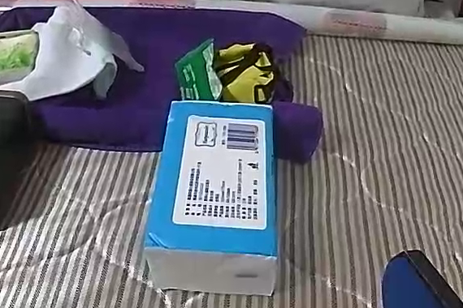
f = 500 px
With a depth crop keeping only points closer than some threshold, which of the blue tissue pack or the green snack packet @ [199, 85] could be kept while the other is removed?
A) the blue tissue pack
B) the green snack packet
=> A)
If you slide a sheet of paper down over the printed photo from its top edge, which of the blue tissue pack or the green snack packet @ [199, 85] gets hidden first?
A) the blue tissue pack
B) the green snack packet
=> B)
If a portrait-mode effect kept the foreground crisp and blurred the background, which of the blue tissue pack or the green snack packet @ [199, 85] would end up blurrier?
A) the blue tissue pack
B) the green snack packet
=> B)
